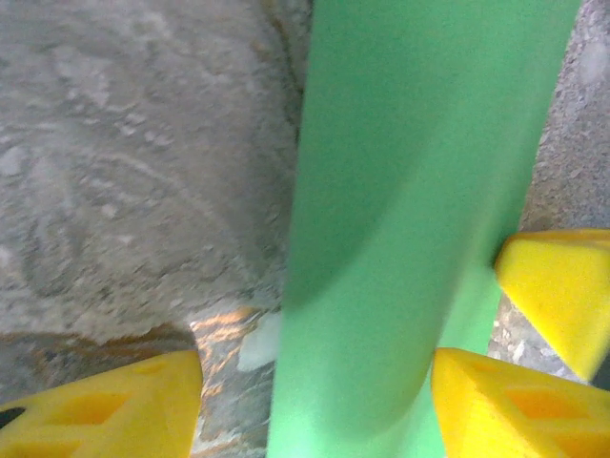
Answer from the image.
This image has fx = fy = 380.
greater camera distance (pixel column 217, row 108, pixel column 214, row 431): pixel column 214, row 431
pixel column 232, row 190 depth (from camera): 8 centimeters
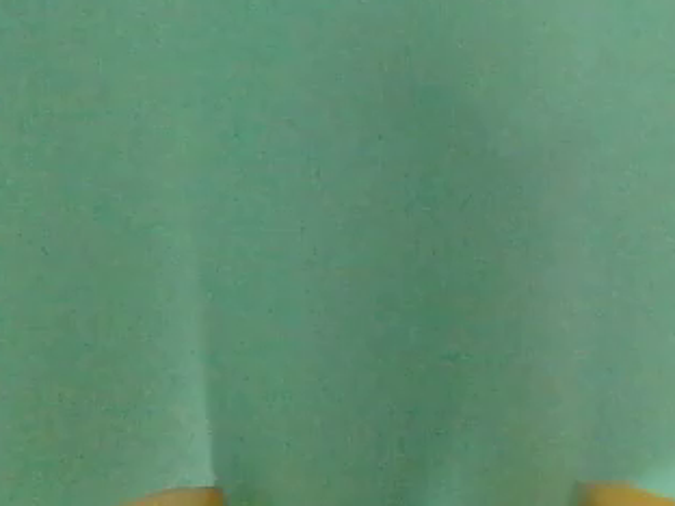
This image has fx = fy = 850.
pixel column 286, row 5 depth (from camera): 8 centimeters
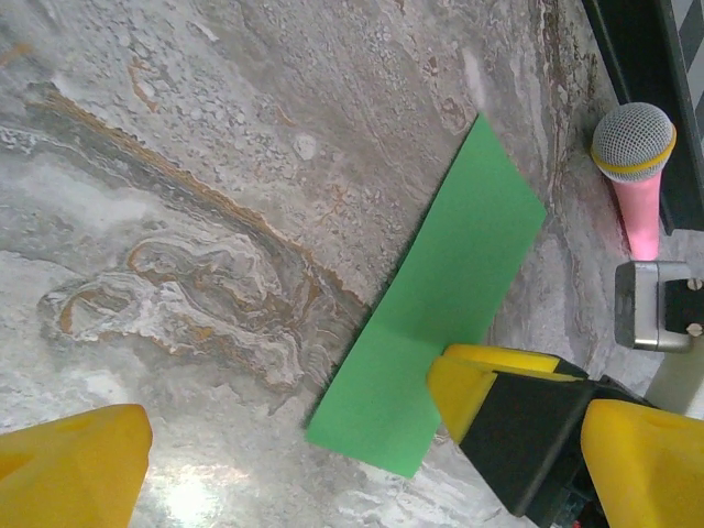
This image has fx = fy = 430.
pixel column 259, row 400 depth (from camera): 19 centimeters
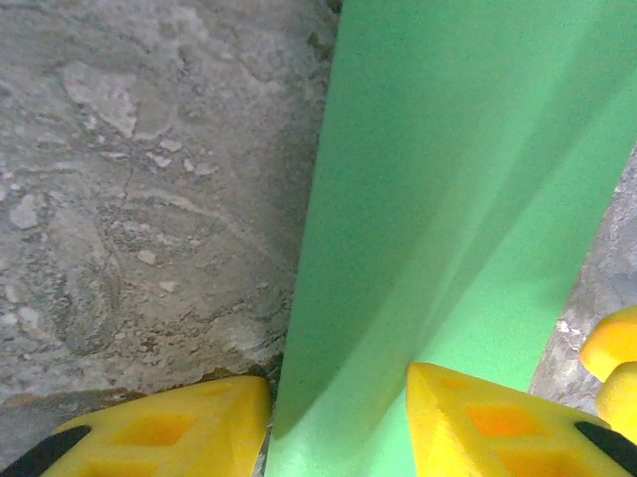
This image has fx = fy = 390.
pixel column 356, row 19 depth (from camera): 6 centimeters
